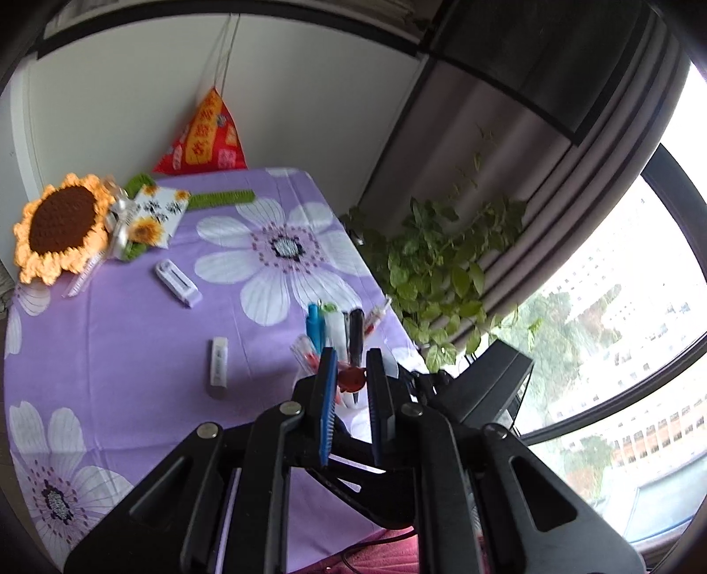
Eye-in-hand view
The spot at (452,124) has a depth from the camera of 64 centimeters.
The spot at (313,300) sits 34 centimeters from the camera.
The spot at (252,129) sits 56 centimeters from the camera.
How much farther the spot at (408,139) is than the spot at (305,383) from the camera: 69 centimeters.
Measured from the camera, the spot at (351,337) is 19 centimeters away.
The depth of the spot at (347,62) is 50 centimeters.
